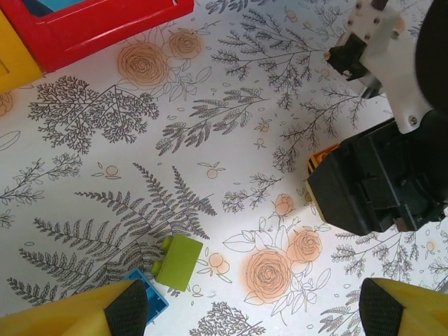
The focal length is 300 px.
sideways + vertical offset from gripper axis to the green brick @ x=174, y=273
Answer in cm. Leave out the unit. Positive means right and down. -5, 6
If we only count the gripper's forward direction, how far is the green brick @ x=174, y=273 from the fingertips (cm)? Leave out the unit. 7
